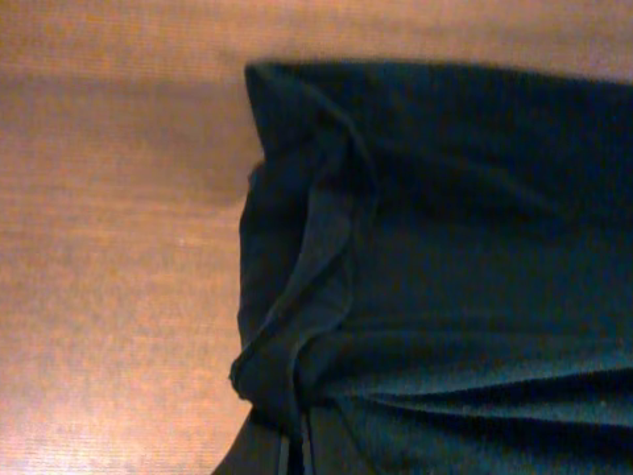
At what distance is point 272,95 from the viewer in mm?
262

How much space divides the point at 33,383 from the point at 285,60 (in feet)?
0.82

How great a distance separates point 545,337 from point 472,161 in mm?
107

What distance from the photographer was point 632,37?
11.07 inches

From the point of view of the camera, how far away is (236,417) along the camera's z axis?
10.03 inches

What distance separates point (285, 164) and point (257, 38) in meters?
0.08

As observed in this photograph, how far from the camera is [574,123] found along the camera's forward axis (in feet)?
0.88

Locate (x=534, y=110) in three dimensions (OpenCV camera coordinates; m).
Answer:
(0.133, -0.078, 0.265)

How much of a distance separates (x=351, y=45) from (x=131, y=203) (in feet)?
0.56

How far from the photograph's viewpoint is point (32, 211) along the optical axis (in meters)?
0.25

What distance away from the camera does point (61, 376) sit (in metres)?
0.25

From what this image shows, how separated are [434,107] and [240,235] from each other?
0.462 ft

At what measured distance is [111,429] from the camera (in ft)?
0.82

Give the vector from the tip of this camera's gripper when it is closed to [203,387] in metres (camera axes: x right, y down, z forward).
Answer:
(-0.063, 0.056, 0.159)

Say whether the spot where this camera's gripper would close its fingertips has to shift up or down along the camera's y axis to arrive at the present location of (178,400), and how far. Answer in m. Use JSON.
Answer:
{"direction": "down", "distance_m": 0.064}

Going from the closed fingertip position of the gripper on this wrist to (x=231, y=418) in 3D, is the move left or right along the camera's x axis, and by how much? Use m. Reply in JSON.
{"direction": "left", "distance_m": 0.047}

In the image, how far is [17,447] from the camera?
245mm

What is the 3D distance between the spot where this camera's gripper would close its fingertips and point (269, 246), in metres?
0.16

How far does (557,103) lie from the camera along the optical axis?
0.27 metres

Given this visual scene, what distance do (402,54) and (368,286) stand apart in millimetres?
148

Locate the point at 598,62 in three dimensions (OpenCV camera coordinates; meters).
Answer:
(0.180, -0.112, 0.279)

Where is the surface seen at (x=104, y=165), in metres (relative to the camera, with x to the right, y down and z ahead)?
(-0.130, -0.044, 0.258)
